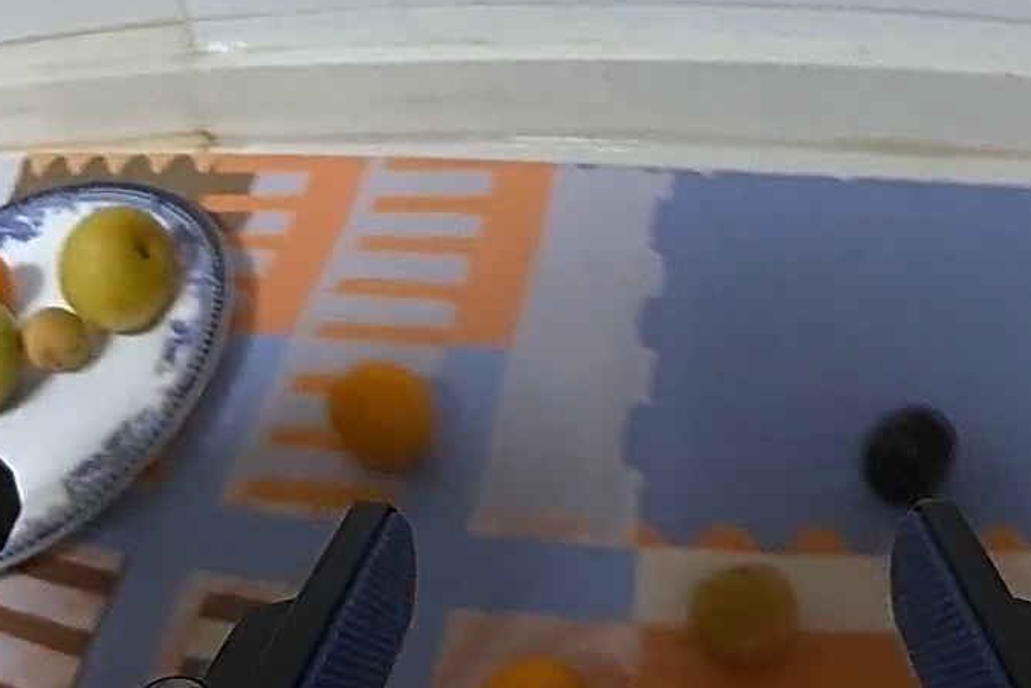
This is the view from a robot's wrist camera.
**Question:** The dark plum less wide than 0.06 m? Answer in JSON.
**Answer:** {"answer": true}

**Question:** Find the depth of the plate. Use m. A rough figure will do. Answer in JSON.
**Answer:** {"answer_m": 0.31}

**Question:** Which is further off, the small yellow fruit or the orange? Answer in JSON.
**Answer:** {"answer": "orange"}

**Question:** Which one is farther, camera-wise: the patterned mat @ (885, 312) or the dark plum? Answer in JSON.
**Answer:** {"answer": "patterned mat"}

